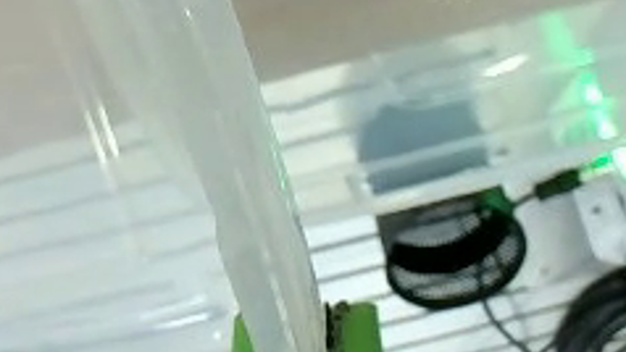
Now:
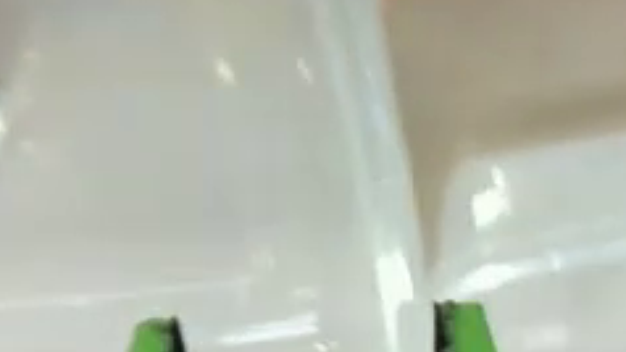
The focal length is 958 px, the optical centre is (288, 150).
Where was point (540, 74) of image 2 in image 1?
out of view
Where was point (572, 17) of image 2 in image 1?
out of view
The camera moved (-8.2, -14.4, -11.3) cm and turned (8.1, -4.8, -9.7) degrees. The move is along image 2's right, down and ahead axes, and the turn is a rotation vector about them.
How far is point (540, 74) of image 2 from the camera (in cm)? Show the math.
Same point in image 1: out of view, so can't triangulate
Estimated depth ≈ 37.0 cm
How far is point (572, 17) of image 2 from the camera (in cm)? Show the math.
Same point in image 1: out of view, so can't triangulate
Estimated depth ≈ 35.7 cm
